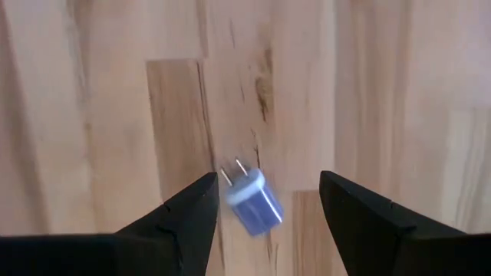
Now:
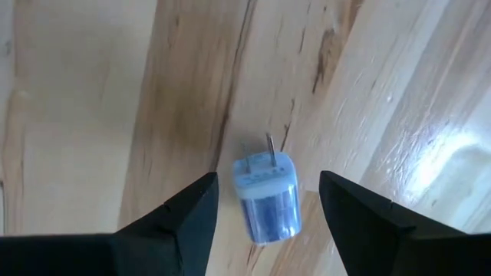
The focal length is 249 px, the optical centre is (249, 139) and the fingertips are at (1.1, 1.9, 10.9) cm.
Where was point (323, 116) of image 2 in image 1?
[280, 136]
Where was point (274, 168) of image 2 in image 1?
[246, 177]
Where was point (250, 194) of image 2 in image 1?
[236, 200]
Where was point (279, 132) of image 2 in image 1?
[252, 154]
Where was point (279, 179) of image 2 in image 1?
[250, 185]
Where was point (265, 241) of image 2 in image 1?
[257, 233]
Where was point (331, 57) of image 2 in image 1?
[267, 93]
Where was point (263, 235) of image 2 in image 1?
[254, 228]
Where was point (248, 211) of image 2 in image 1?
[239, 214]
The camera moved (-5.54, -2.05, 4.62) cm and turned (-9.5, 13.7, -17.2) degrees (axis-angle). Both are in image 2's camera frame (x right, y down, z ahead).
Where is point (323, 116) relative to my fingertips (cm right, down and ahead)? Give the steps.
Same point in image 1: (280, 136)
Lens distortion: small
Corrected for the turn = (280, 136) rotated by (9.5, -13.7, 17.2) degrees = (227, 95)
Parallax in x = 227 − 323 = -96 px
Pixels from centre = 227 − 249 = -22 px
Depth = (focal length × move right − pixels from centre × move ahead) / parallax = (249 × (-5.54) − (-22) × 4.62) / (-96) = (-1379.46 − (-101.64)) / (-96) = -1277.82 / (-96) = 13.3 cm
Right of the camera = (x − centre x) × depth / focal length = (323 − 249) × 13.3 / 249 = 4.0 cm
Down from the camera = (y − centre y) × depth / focal length = (116 − 139) × 13.3 / 249 = -1.2 cm
Offset = (right, down, depth) − fingertips = (4.0, -1.2, 13.3) − (1.1, 1.9, 10.9) = (2.9, -3.1, 2.4) cm
Between the fingers? no
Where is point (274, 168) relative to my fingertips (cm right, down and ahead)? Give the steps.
Same point in image 1: (246, 177)
Lens distortion: small
Corrected for the turn = (246, 177) rotated by (9.5, -13.7, 17.2) degrees = (181, 125)
Parallax in x = 181 − 274 = -93 px
Pixels from centre = 181 − 249 = -68 px
Depth = (focal length × move right − pixels from centre × move ahead) / parallax = (249 × (-5.54) − (-68) × 4.62) / (-93) = (-1379.46 − (-314.16)) / (-93) = -1065.3 / (-93) = 11.5 cm
Right of the camera = (x − centre x) × depth / focal length = (274 − 249) × 11.5 / 249 = 1.2 cm
Down from the camera = (y − centre y) × depth / focal length = (168 − 139) × 11.5 / 249 = 1.3 cm
Offset = (right, down, depth) − fingertips = (1.2, 1.3, 11.5) − (1.1, 1.9, 10.9) = (0.1, -0.6, 0.6) cm
Between the fingers? maybe
